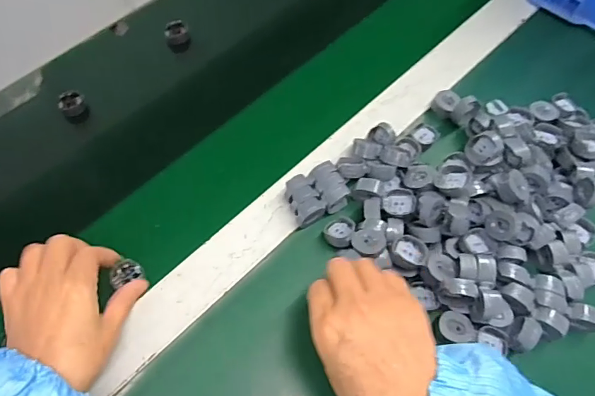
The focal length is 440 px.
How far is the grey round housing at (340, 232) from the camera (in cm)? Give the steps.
Edges: (322, 233), (353, 233)
Real size ≈ 2.8 cm
Size in pixels = 353 − 322 = 31 px
Distance = focal length × real size / size in pixels = 440 × 2.8 / 31 = 39.7 cm
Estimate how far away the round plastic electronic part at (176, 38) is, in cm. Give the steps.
Edges: (178, 20), (178, 53)
Real size ≈ 4.2 cm
Size in pixels = 53 − 20 = 33 px
Distance = focal length × real size / size in pixels = 440 × 4.2 / 33 = 56.0 cm
